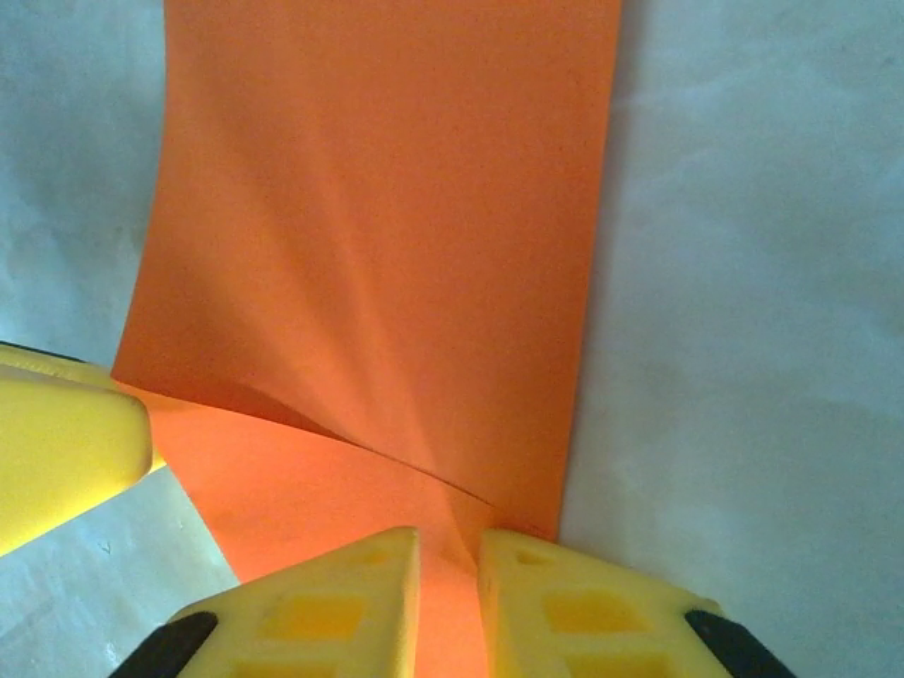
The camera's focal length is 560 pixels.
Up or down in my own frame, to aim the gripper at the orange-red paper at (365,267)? up
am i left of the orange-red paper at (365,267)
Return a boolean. false
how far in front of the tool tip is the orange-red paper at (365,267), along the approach 2.5 centimetres
